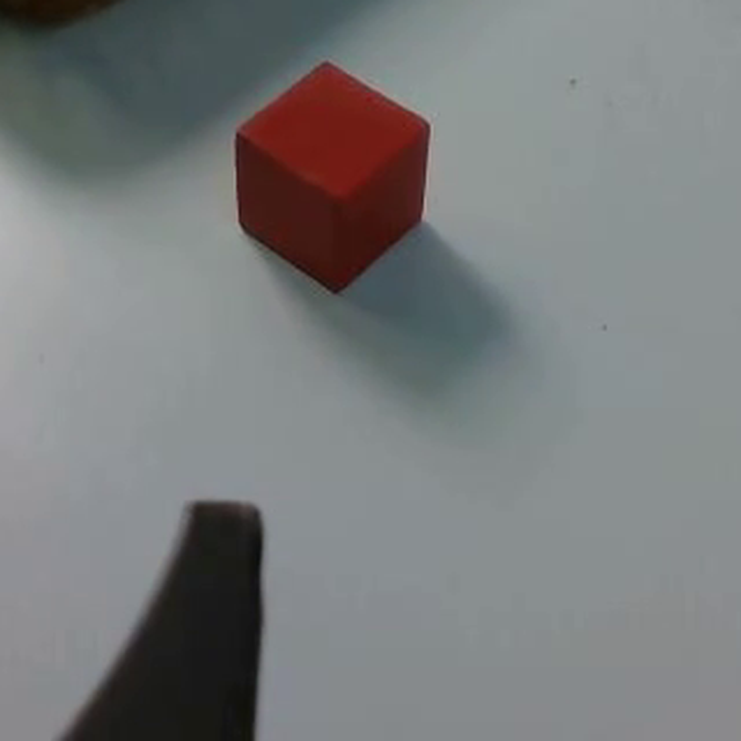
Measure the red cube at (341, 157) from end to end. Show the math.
Physical span: about 6.7 cm
Endpoints: (278, 251), (383, 96)
Span in pixels = sqrt((383 - 278)^2 + (251 - 96)^2) = 187 px
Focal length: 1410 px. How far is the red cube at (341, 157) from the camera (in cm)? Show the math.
Depth = focal length * physical span / span in pixels = 1410 * 6.7 / 187 = 50.5 cm
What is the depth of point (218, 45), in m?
0.600
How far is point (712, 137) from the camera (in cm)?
55.0
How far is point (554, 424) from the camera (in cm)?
46.5
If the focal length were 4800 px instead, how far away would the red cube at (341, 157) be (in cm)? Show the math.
Depth = focal length * physical span / span in pixels = 4800 * 6.7 / 187 = 172.0 cm
